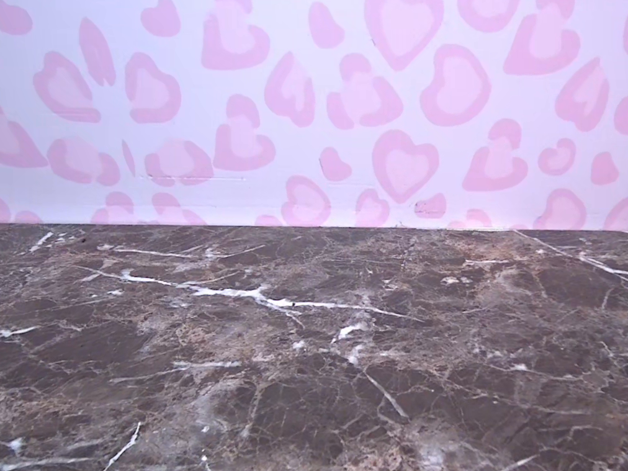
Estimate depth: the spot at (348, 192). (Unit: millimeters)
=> 490 millimetres
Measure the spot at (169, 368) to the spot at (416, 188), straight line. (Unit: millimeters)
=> 303 millimetres
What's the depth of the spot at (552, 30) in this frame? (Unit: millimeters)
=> 380 millimetres
